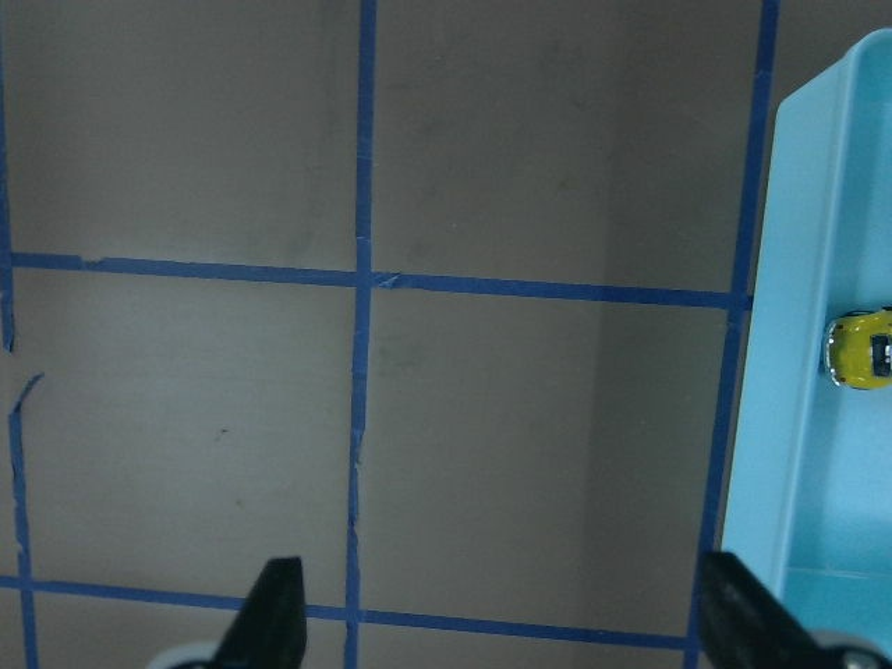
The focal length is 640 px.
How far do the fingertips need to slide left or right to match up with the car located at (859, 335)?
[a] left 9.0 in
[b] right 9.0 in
[b] right 9.0 in
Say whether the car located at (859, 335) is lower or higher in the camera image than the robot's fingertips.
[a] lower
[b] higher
[b] higher
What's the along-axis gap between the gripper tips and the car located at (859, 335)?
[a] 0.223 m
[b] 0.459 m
[a] 0.223 m
